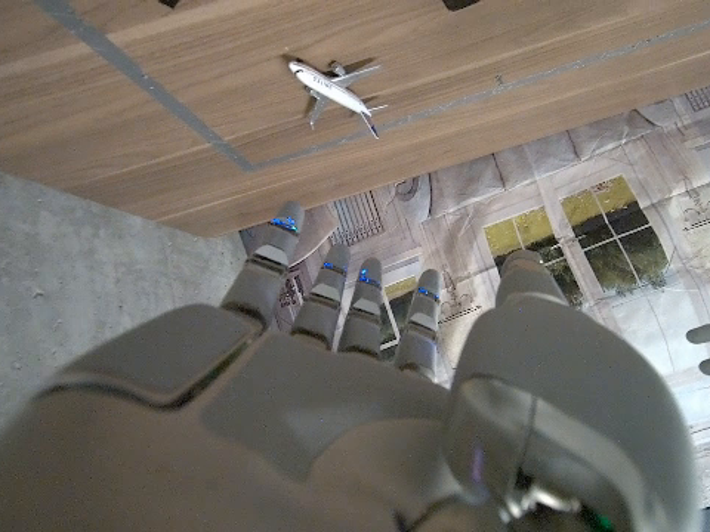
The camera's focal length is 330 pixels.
What's the distance from my viewpoint to point (178, 257)?
A: 719 mm
B: 1091 mm
A
What distance is point (374, 160) from the camera at?
A: 651 mm
B: 1176 mm
A
From the viewpoint of this shot, is point (324, 185) under 300 mm away?
A: Yes
B: No
B
Farther one, point (221, 232) or point (704, 36)?
A: point (221, 232)
B: point (704, 36)
A
Depth estimate for point (676, 374), please.
A: 2555 mm
B: 5314 mm
C: 1228 mm
D: 590 mm
D
how far away is point (148, 272) from the camera in this shot
A: 631 mm
B: 232 mm
C: 1040 mm
D: 383 mm
A
